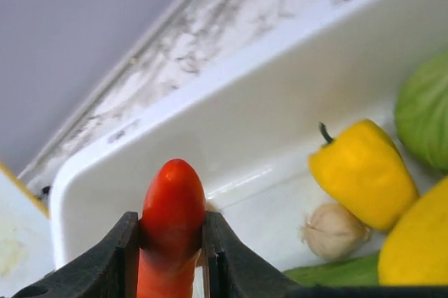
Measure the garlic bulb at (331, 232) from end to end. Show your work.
Physical size ~ 4.4 cm
Opposite edges: (312, 214), (352, 251)
Size in the image = sqrt((352 - 312)**2 + (251 - 214)**2) = 54 px
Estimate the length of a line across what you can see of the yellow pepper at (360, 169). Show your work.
Physical size ~ 6.2 cm
Opposite edges: (334, 199), (389, 138)
Size in the image = sqrt((389 - 334)**2 + (199 - 138)**2) = 82 px
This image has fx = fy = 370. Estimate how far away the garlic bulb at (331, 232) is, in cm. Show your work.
Distance = focal length * physical size / size in the image = 370 * 4.4 / 54 = 30.1 cm
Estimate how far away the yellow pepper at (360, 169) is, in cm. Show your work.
Distance = focal length * physical size / size in the image = 370 * 6.2 / 82 = 28.0 cm
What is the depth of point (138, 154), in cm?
33.4
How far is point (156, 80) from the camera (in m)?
0.522
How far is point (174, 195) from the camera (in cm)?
11.8
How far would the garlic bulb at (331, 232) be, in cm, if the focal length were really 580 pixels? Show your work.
Distance = focal length * physical size / size in the image = 580 * 4.4 / 54 = 47.3 cm
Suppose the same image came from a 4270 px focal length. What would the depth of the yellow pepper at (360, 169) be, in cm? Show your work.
Distance = focal length * physical size / size in the image = 4270 * 6.2 / 82 = 322.9 cm
